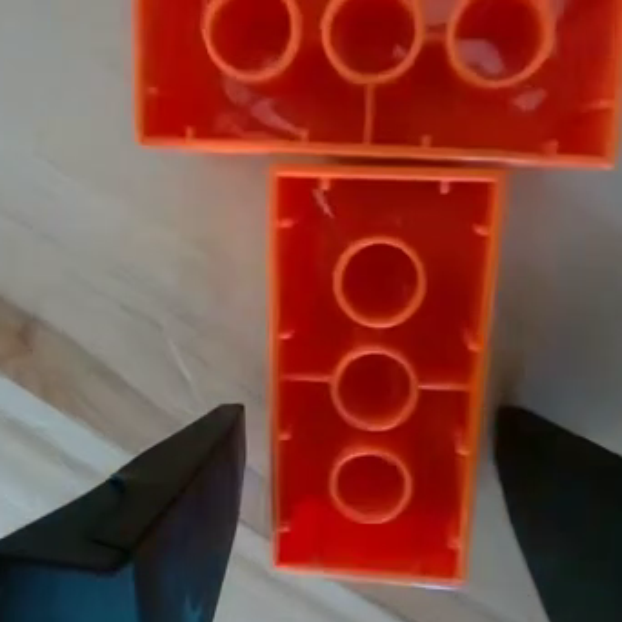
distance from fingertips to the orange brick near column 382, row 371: 2.0 centimetres
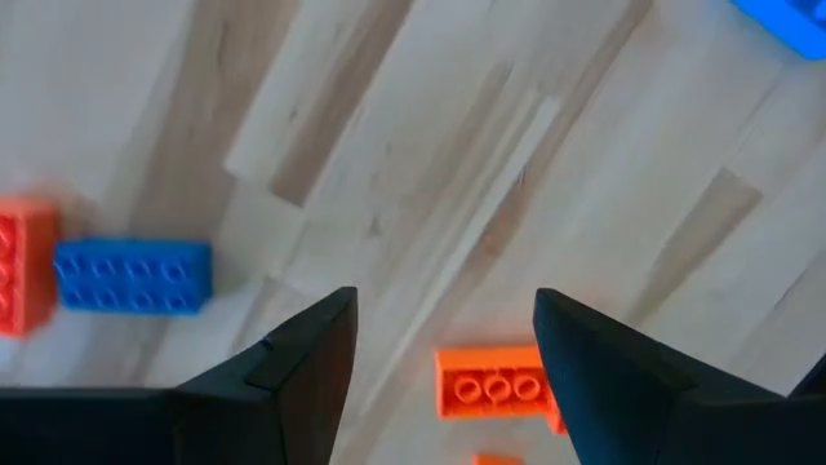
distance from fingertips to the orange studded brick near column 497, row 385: 14.7 centimetres
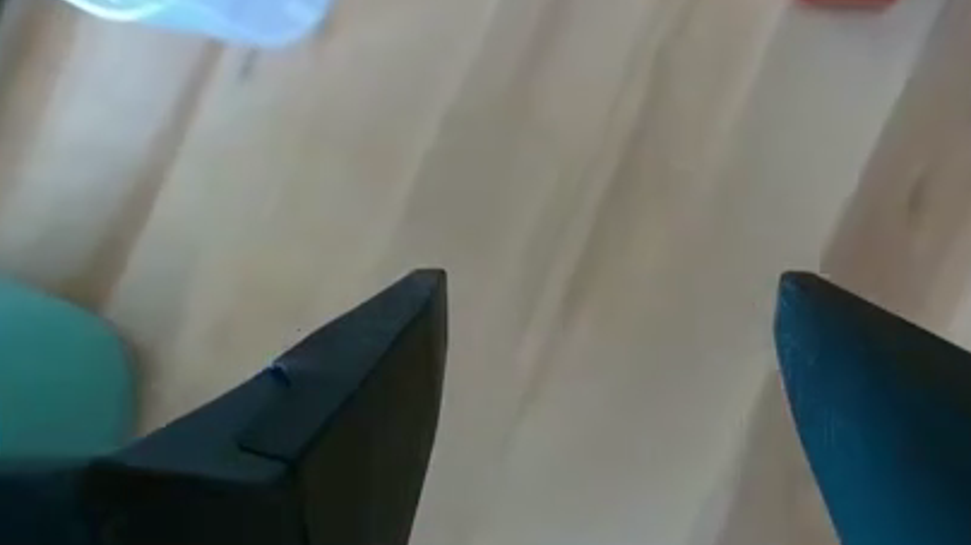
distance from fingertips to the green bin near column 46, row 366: 20.7 centimetres
